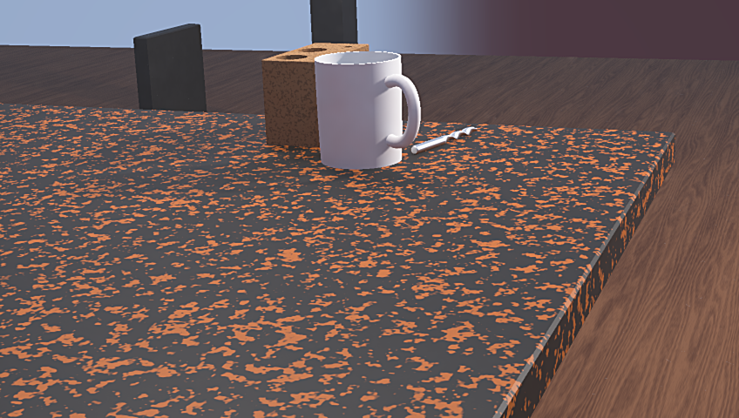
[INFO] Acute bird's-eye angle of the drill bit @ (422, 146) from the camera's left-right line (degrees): 53
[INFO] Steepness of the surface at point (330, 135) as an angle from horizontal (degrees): 89
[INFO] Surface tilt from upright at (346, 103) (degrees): 1
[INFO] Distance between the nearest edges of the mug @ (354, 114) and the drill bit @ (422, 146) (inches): 0.4
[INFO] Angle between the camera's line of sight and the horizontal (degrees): 16
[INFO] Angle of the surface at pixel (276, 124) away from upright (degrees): 0
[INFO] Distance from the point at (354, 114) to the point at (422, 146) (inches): 3.4
